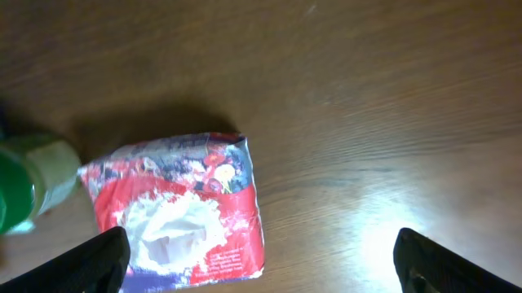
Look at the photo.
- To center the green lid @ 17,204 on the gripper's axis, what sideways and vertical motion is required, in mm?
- 166 millimetres left, 41 millimetres down
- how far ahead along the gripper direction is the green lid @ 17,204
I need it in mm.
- 74 millimetres
